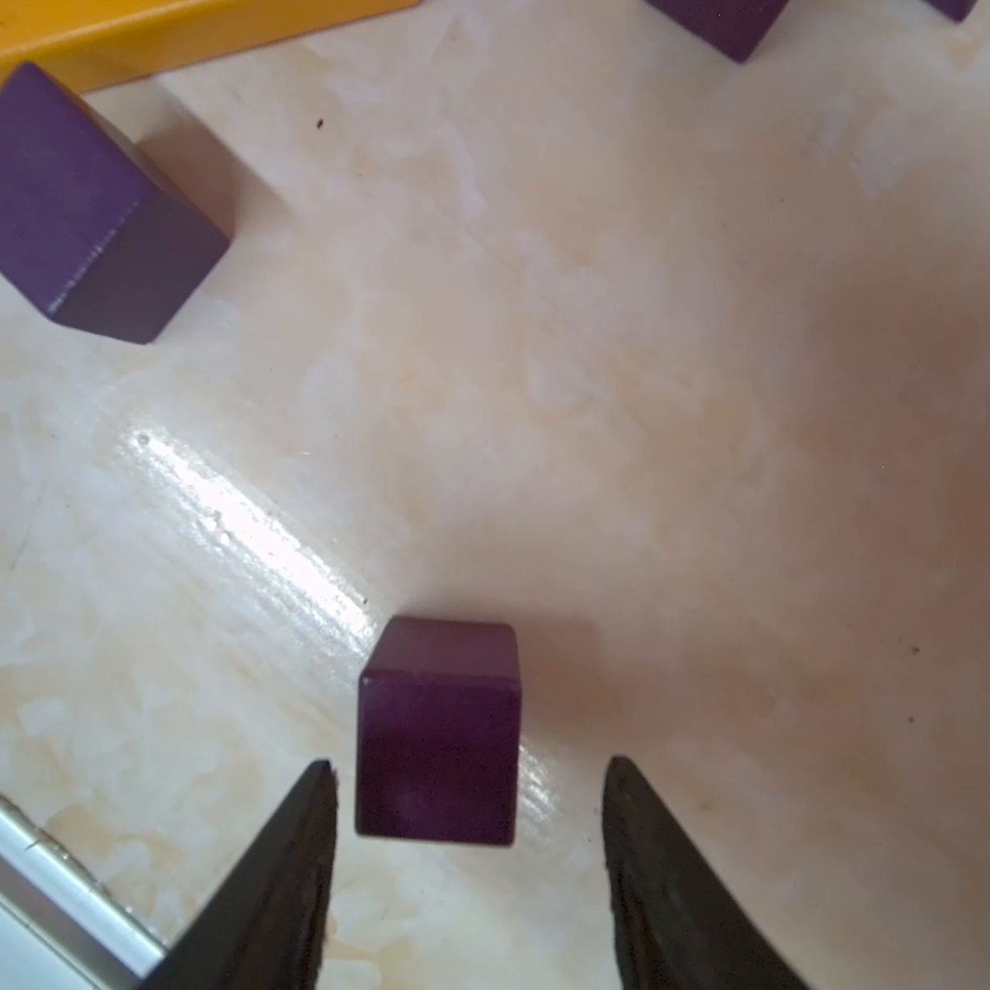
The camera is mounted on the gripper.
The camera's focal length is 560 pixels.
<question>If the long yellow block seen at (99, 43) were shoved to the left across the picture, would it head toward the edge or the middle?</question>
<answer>the edge</answer>
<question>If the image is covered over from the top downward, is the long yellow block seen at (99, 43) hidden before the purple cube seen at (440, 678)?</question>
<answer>yes</answer>
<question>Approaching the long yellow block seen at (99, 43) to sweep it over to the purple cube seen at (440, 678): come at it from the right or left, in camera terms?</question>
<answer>left</answer>
